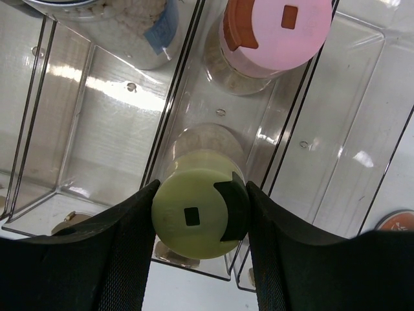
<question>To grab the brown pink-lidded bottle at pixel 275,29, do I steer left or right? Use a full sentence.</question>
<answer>With respect to the fingers, the brown pink-lidded bottle at pixel 275,29 is located on the right.</answer>
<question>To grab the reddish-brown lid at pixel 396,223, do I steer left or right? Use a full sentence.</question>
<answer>With respect to the fingers, the reddish-brown lid at pixel 396,223 is located on the right.</answer>
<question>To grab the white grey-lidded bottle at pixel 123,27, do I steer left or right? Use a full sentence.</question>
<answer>With respect to the fingers, the white grey-lidded bottle at pixel 123,27 is located on the left.</answer>
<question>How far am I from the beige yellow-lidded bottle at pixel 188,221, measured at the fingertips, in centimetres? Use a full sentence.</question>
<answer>The beige yellow-lidded bottle at pixel 188,221 lies roughly 3.4 centimetres from the fingertips.</answer>
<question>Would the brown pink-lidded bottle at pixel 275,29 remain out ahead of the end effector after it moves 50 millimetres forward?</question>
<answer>no</answer>
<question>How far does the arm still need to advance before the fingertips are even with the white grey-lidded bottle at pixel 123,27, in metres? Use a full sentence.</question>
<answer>Ignoring sideways offset, the white grey-lidded bottle at pixel 123,27 is ahead of the fingertips along the tool axis by 0.027 metres.</answer>
